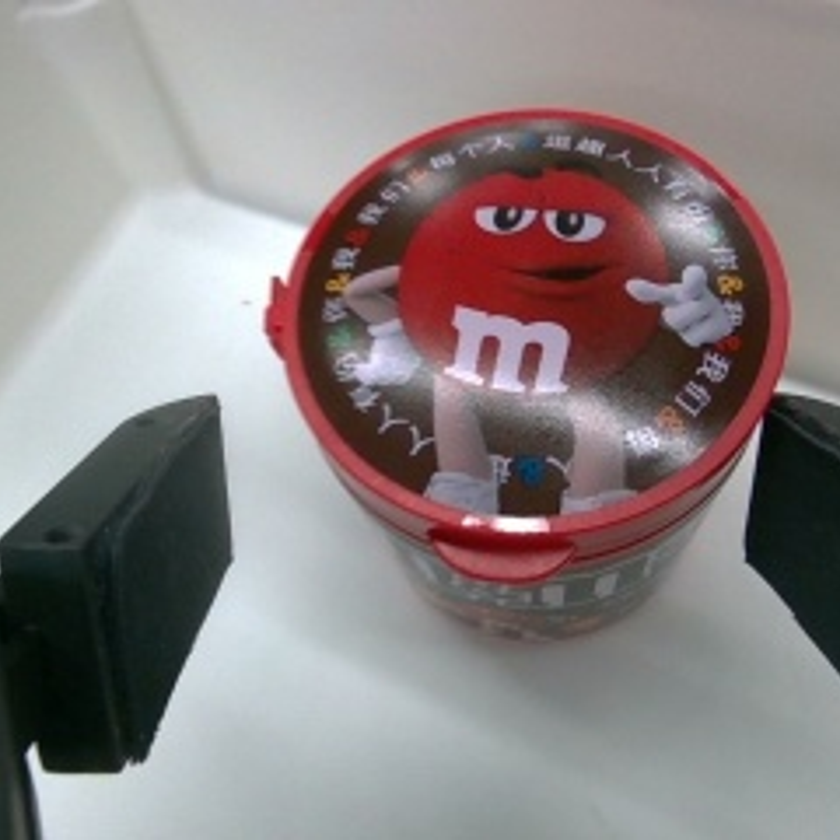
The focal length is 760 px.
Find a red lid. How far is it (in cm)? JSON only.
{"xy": [526, 313], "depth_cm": 9.3}
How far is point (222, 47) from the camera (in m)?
0.167
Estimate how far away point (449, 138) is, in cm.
10.8
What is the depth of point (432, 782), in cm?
14.1
